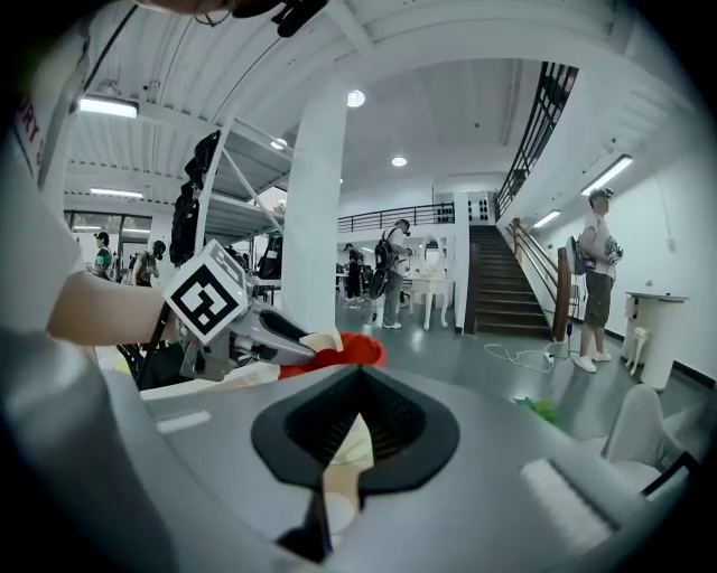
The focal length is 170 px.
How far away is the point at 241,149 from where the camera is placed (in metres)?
0.779

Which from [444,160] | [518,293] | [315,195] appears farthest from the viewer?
[444,160]

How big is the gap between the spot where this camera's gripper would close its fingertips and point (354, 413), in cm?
3.6

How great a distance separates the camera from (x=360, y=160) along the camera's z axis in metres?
5.570

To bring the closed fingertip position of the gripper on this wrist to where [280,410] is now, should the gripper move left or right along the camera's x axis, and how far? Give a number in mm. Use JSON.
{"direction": "left", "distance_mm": 25}

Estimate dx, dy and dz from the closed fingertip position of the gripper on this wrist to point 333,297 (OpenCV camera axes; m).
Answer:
(-0.177, 0.046, 0.936)

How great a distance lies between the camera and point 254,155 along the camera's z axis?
0.866 m

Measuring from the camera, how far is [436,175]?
18.238 feet

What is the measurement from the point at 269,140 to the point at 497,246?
516.2 cm

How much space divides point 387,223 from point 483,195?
4.336 m

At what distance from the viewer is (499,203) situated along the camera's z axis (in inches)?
182.58

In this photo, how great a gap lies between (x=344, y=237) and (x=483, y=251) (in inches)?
195.49

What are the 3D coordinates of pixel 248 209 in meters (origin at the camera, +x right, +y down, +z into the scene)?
(-0.657, -0.411, 0.820)

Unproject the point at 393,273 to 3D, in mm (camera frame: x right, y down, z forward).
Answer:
(436, -107, 2341)

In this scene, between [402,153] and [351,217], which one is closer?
[402,153]

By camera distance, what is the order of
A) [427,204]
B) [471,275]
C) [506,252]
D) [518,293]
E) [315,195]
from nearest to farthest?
[315,195] < [471,275] < [518,293] < [506,252] < [427,204]

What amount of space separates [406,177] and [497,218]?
3.845 meters

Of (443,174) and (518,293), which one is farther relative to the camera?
(443,174)

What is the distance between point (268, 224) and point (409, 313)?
308.2 centimetres

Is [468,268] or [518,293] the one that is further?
[518,293]

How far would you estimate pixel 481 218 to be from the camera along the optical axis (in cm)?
620.8

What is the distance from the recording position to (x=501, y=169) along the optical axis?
433.6cm

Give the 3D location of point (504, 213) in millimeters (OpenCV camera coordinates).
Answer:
(4025, -1934, 3770)

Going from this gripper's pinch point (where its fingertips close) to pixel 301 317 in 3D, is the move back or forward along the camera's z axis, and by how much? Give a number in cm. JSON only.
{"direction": "forward", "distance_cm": 77.8}

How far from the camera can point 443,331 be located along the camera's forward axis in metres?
2.319

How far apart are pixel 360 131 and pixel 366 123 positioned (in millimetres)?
386

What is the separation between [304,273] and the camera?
868 mm
